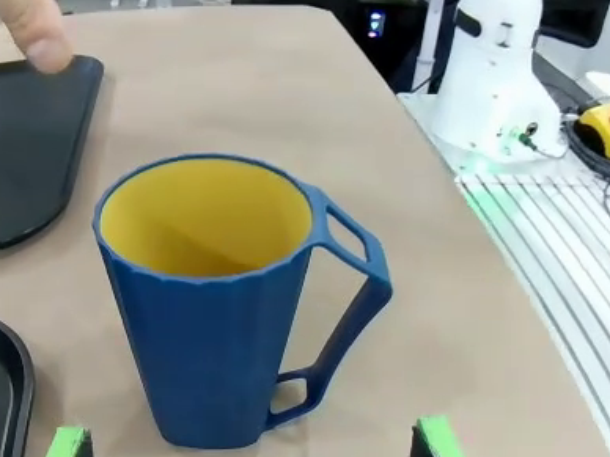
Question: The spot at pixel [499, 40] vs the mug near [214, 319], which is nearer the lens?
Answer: The mug near [214, 319] sits closer.

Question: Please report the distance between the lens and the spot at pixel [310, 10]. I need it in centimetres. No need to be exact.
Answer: Roughly 83 cm.

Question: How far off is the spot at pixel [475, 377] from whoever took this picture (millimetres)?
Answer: It's 294 mm away.

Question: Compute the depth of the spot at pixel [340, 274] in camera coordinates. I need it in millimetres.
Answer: 352 mm.

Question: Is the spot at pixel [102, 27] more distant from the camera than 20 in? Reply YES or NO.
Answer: YES

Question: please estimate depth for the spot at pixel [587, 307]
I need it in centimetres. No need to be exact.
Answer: Approximately 56 cm.

